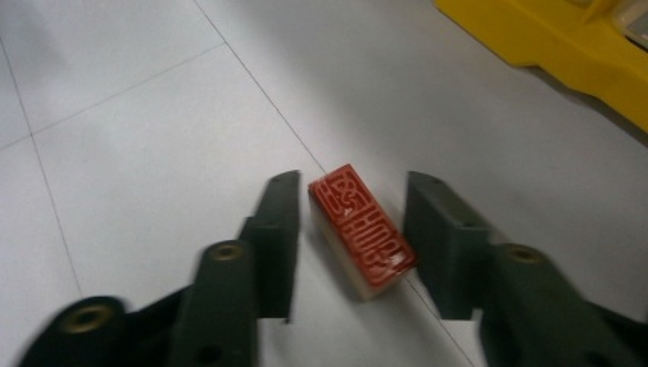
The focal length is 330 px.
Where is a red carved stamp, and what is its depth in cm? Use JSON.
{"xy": [372, 248], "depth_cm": 9.0}
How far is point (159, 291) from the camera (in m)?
0.111
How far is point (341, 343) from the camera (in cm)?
10.2
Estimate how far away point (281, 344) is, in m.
0.103
